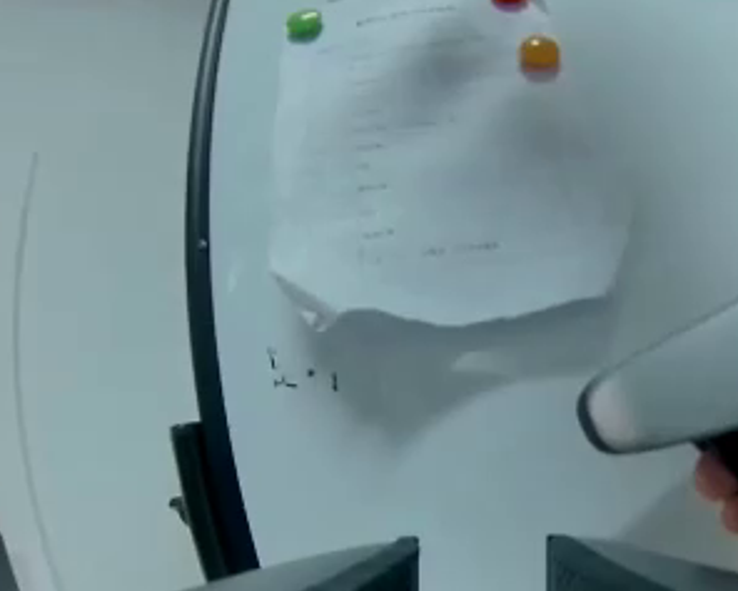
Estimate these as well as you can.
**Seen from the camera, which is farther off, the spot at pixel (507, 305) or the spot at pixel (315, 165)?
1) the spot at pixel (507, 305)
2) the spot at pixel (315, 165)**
2

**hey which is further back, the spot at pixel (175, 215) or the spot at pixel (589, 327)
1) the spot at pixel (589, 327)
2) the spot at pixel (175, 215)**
2

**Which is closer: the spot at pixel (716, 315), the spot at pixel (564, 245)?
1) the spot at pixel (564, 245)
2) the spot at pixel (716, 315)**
2

